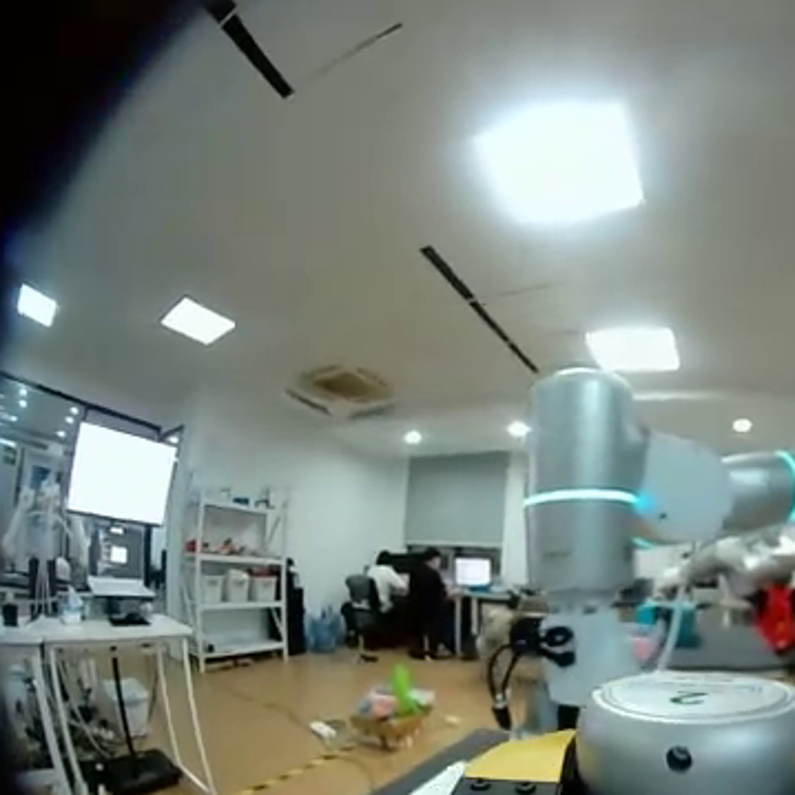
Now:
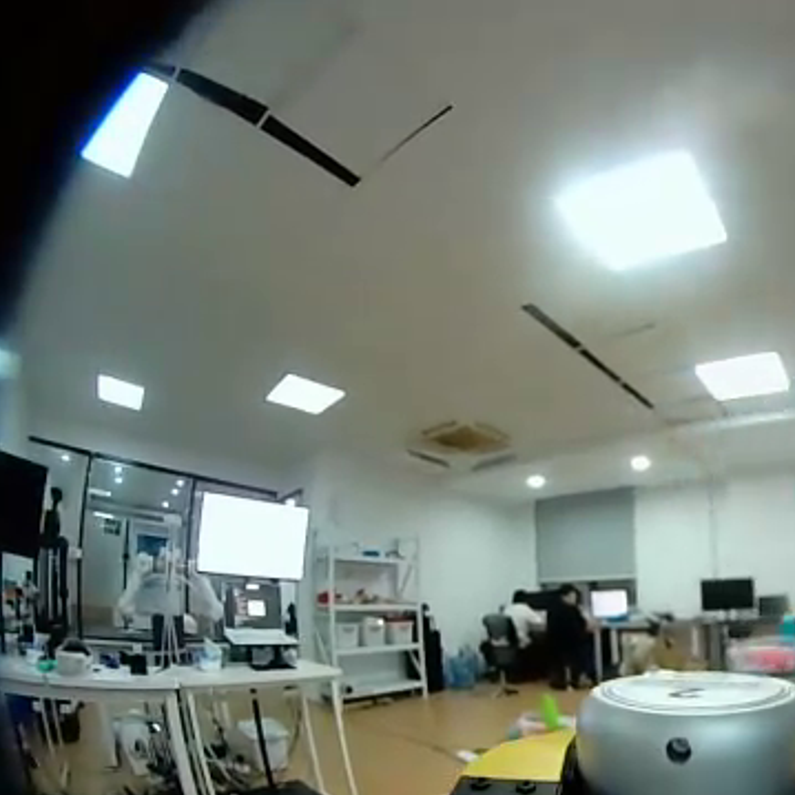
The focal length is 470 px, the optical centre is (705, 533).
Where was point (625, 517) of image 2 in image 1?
[497, 483]
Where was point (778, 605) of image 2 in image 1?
[640, 590]
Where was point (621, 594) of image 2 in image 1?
[484, 563]
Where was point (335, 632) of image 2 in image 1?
[200, 584]
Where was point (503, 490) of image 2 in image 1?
[379, 444]
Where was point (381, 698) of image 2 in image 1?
[242, 659]
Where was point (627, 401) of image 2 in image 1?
[512, 363]
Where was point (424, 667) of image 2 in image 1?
[285, 627]
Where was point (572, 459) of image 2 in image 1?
[451, 418]
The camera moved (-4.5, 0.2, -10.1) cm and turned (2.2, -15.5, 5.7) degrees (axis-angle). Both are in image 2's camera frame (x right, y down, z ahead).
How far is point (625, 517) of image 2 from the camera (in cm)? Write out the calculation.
Same point in image 1: (497, 483)
Lens distortion: too large to triangulate
Depth ≈ 541.6 cm
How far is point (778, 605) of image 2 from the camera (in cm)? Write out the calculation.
Same point in image 1: (640, 590)
Lens distortion: small
Corrected for the turn = (640, 590) rotated by (-2.2, 15.5, -5.7) degrees = (775, 608)
Parallax in x = 775 - 778 = -3 px, too small to triangulate
Depth ≈ 489.6 cm
